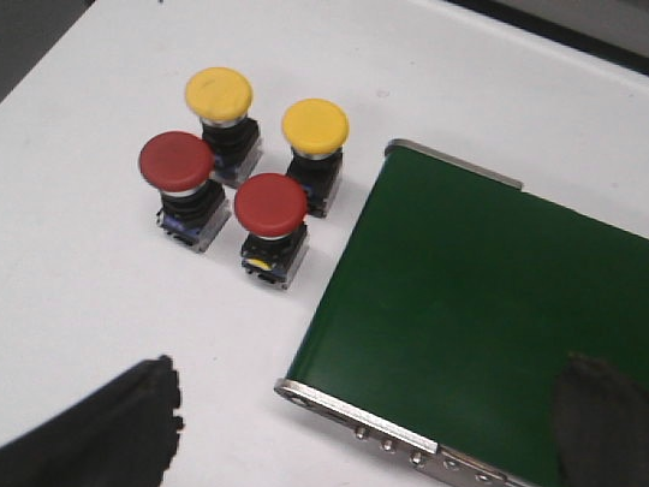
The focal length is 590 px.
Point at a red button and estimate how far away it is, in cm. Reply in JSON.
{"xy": [178, 161], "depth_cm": 31.8}
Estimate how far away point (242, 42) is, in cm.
45.9
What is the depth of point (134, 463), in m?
0.091
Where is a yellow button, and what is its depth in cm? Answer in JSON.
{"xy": [220, 93], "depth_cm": 34.2}
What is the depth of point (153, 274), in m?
0.369
